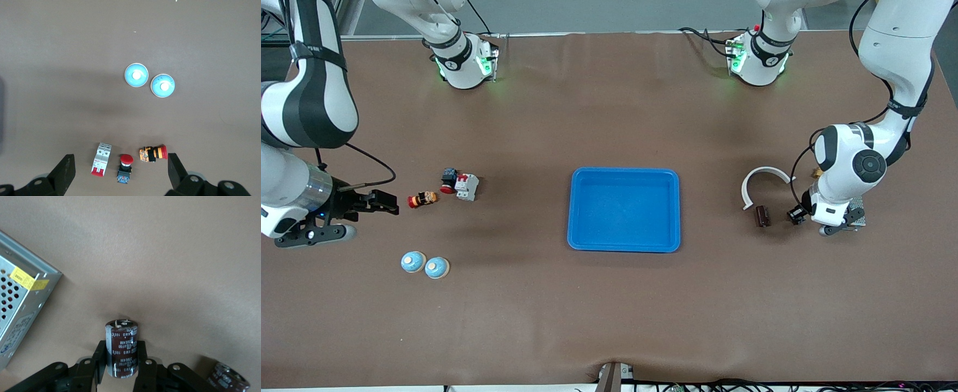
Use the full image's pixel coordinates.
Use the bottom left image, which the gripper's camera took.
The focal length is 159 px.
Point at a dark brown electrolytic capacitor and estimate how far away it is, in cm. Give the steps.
Location: (121, 337)
Opposite edges: (121, 319), (122, 378)
Span in the image = √((122 - 121)² + (378 - 319)²) = 59 px
Physical span ≈ 5.2 cm
Depth = focal length × physical span / span in the image = 159 × 5.2 / 59 = 14.0 cm
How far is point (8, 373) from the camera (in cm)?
17.7
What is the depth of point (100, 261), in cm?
15.6
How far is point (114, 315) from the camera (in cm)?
16.2
